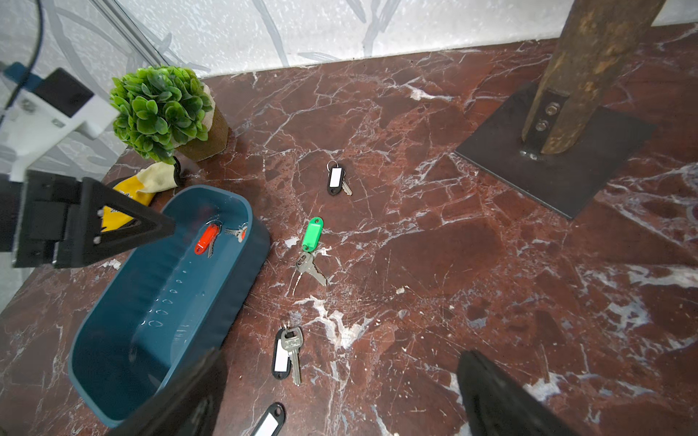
Q: Q: how far are the fingertips from the white label at (335, 176), in m?
A: 0.288m.
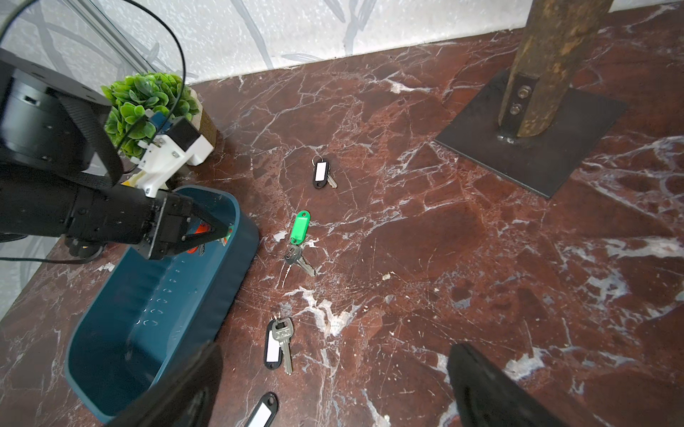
Q: Q: how far are the fingertips from the green tag, in m?
A: 0.245m.
